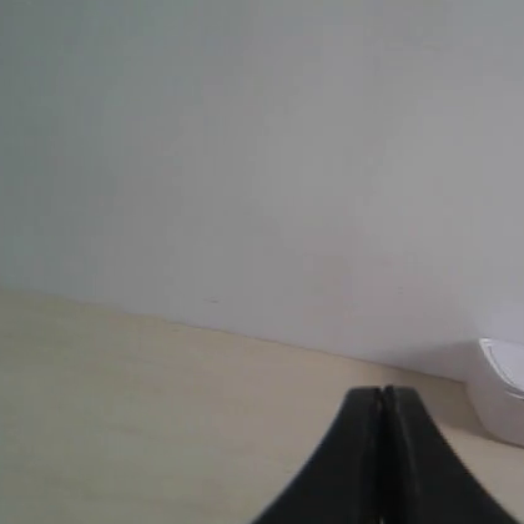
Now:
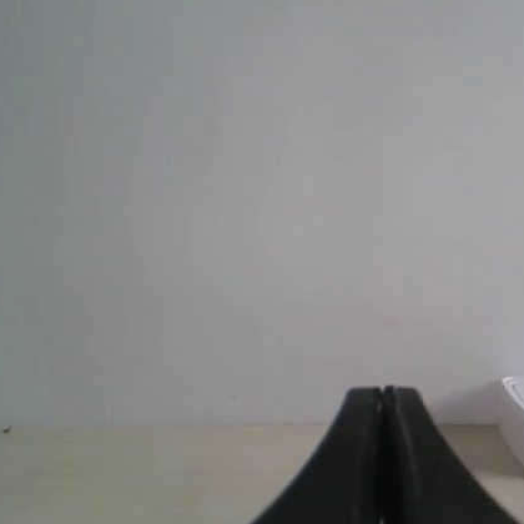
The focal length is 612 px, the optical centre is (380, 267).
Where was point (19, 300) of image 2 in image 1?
[9, 159]
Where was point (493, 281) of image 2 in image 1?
[494, 242]
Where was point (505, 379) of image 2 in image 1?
[483, 340]
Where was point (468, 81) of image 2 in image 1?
[518, 31]
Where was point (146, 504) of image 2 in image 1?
[110, 390]
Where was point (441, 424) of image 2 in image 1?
[411, 372]
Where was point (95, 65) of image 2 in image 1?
out of view
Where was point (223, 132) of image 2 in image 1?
[254, 29]
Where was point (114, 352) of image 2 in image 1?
[99, 234]
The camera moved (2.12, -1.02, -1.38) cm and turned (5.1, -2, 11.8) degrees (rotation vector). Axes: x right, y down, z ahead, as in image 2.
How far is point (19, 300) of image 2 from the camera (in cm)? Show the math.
Same point in image 1: (9, 159)
Lens distortion: too large to triangulate
Estimated depth ≈ 62.9 cm
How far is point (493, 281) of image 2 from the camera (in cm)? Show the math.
Same point in image 1: (494, 242)
Lens distortion: small
With the camera's turn undone = (494, 242) rotated by (-5.1, 2, -11.8) degrees = (514, 271)
Parallax in x = 514 − 493 = 21 px
Pixels from centre = 514 − 380 = 134 px
Depth = (focal length × move right − pixels from centre × move ahead) ÷ parallax = (612 × 2.12 − 134 × (-1.38)) ÷ 21 = (1297.44 − (-184.92)) ÷ 21 = 1482.36 ÷ 21 = 70.6 cm
